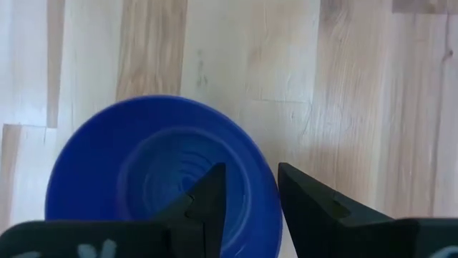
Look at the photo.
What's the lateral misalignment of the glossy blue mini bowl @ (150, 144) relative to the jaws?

left by 6.4 centimetres

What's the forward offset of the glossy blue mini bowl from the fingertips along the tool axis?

4.7 centimetres

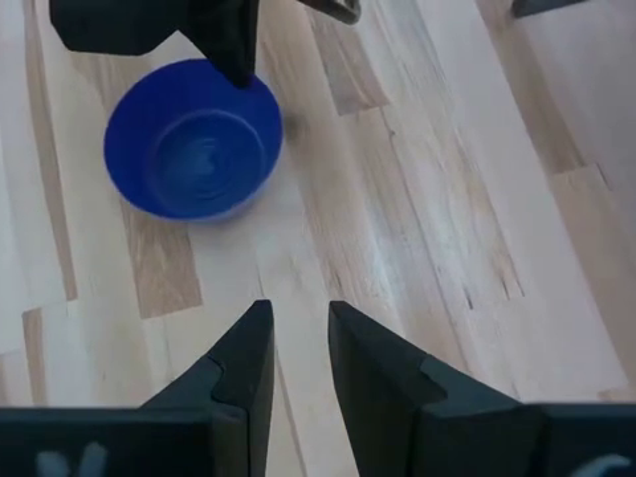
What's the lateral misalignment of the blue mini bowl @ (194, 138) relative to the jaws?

left by 5.9 centimetres

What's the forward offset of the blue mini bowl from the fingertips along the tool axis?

23.0 centimetres

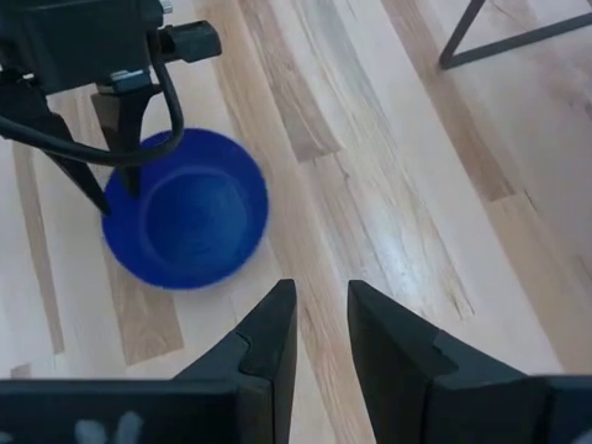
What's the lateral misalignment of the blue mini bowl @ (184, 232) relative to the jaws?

left by 9.2 centimetres

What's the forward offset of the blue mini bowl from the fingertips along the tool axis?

20.9 centimetres

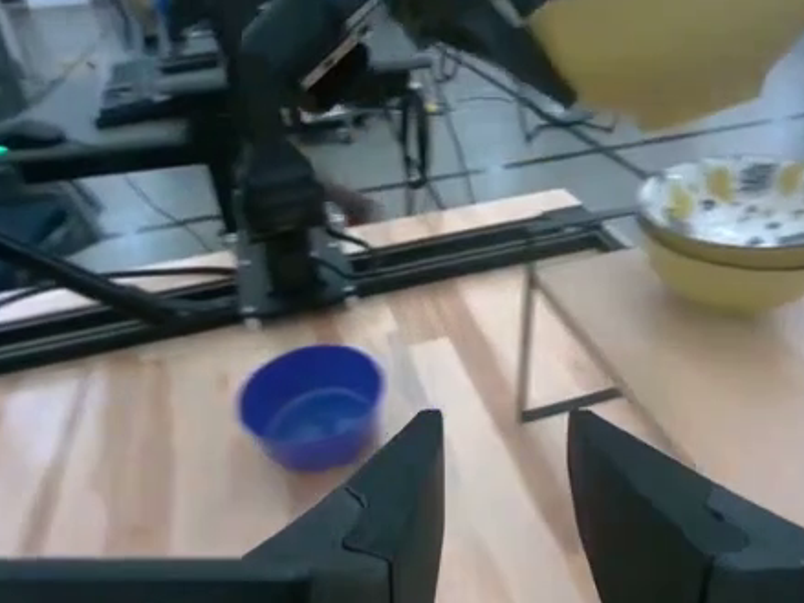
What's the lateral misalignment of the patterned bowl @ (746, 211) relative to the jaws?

right by 18.0 centimetres

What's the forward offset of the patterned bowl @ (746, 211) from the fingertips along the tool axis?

28.8 centimetres

